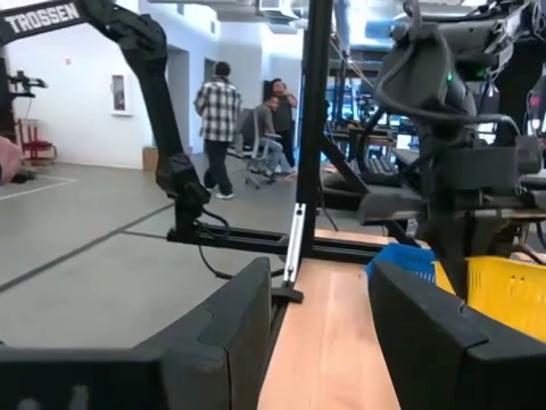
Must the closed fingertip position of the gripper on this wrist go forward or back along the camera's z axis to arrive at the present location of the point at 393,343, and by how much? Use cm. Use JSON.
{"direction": "back", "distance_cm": 2.3}

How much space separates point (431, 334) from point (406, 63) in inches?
11.34

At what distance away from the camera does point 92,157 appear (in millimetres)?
5894

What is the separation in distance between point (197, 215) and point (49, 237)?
3.041m

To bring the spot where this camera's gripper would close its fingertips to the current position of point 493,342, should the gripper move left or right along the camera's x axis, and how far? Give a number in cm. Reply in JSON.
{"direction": "right", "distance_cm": 2.0}

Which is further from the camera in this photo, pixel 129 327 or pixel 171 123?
pixel 129 327

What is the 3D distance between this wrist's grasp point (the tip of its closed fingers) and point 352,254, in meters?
0.620

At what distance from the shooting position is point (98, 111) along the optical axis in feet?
18.783

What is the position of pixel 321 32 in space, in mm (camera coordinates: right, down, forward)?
(83, -294, 625)

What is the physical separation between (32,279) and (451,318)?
2976mm

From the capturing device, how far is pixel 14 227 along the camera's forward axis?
11.303ft

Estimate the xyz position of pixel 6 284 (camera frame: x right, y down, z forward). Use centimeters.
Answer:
(-171.0, 50.9, 242.8)

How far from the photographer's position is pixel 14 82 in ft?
17.834

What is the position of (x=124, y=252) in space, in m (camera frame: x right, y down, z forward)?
(-1.188, 0.380, 3.013)

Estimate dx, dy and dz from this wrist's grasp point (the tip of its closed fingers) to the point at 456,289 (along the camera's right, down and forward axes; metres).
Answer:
(0.151, 0.058, 0.217)

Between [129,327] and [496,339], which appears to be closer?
[496,339]

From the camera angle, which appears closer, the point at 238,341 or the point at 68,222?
the point at 238,341

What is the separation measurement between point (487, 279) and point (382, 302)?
29.2 cm

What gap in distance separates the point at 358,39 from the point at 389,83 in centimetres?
499.7

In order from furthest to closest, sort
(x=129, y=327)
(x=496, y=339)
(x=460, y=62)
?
(x=129, y=327) → (x=460, y=62) → (x=496, y=339)

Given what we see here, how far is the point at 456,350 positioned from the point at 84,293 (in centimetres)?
264.4

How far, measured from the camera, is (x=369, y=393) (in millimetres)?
378

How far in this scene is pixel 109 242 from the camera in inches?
126.45

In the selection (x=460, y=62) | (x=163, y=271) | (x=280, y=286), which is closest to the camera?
(x=460, y=62)

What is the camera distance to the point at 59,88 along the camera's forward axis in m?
5.609

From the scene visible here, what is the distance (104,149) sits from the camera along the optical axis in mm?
5880

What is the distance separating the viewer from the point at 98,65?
5.562m
